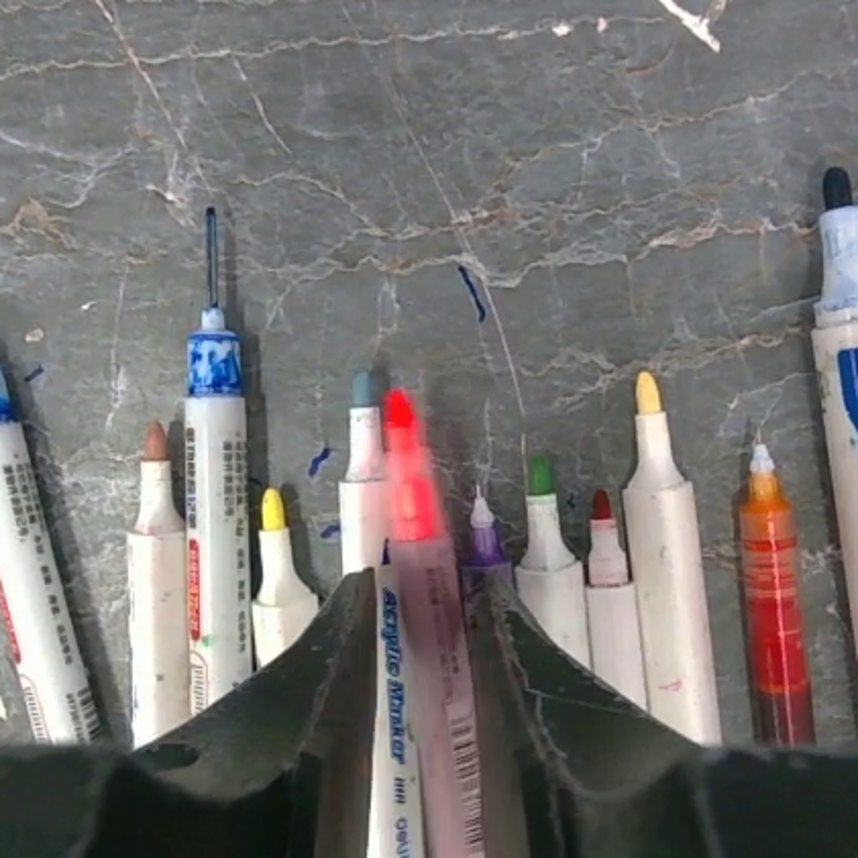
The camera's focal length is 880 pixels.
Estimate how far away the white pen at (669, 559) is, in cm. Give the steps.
Physical span ≈ 1.2 cm
Edges: (632, 564), (699, 556)
Span in the image = sqrt((699 - 632)^2 + (564 - 556)^2) = 67 px
Distance = focal length * physical span / span in the image = 880 * 1.2 / 67 = 15.8 cm
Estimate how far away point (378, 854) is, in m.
0.16
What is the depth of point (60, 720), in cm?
16.6
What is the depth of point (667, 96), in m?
0.16
